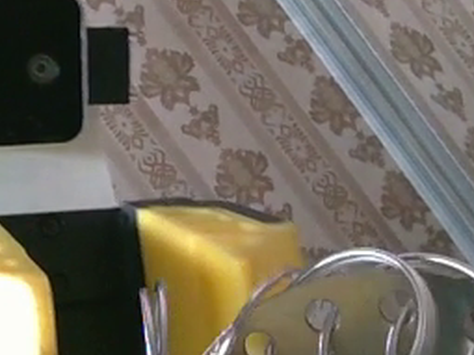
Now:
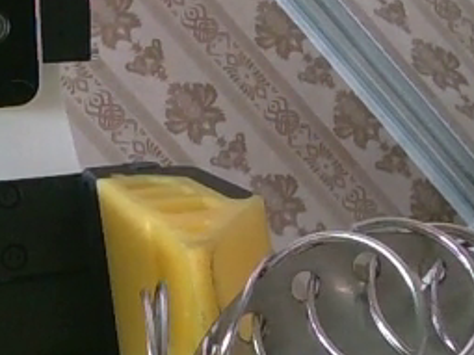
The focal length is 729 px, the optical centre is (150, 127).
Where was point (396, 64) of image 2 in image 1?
[449, 150]
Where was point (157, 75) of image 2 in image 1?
[211, 139]
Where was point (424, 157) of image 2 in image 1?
[470, 244]
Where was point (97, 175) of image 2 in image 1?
moved
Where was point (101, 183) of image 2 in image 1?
moved
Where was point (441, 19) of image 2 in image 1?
out of view
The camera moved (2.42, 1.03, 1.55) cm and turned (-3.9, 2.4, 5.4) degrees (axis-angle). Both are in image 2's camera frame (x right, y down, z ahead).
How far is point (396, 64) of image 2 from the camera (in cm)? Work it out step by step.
Match in image 1: (449, 150)
Lens distortion: small
Without the rotation = (449, 150) rotated by (3.9, -2.4, -5.4) degrees = (413, 74)
Shift in x = 413 - 396 = 17 px
Pixels from centre = 413 - 150 = 263 px
Depth = (focal length * move right - pixels from centre * move ahead) / shift = (729 * 2.42 - 263 * 1.55) / 17 = (1764.18 - 407.65) / 17 = 1356.53 / 17 = 79.8 cm
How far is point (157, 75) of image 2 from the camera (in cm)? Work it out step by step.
Match in image 1: (211, 139)
Lens distortion: small
Without the rotation = (211, 139) rotated by (3.9, -2.4, -5.4) degrees = (179, 85)
Shift in x = 179 - 157 = 22 px
Pixels from centre = 179 - 150 = 29 px
Depth = (focal length * move right - pixels from centre * move ahead) / shift = (729 * 2.42 - 29 * 1.55) / 22 = (1764.18 - 44.95) / 22 = 1719.23 / 22 = 78.1 cm
